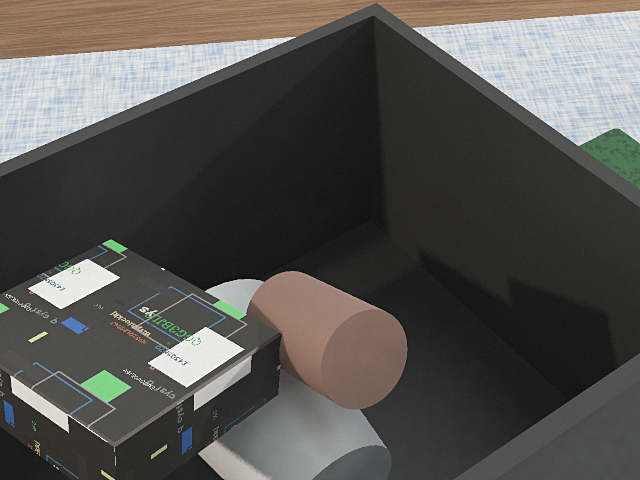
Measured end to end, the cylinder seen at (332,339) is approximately 0.059 m.
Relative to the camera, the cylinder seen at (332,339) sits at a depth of 0.330 m.
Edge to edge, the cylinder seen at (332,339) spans 0.032 m.
